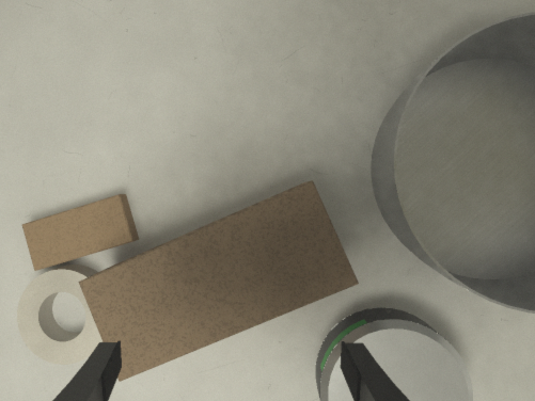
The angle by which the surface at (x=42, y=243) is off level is 0 deg.
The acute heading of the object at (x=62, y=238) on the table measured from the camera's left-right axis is 17 deg.
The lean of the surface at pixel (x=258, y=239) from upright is 90 deg.
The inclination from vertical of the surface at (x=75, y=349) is 90 deg.
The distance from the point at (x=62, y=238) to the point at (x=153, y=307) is 0.090 m.
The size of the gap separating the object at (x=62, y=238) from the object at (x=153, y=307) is 0.009 m.
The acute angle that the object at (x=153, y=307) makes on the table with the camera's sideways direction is 24 deg.
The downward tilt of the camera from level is 89 deg.
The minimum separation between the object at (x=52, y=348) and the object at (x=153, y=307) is 0.007 m.
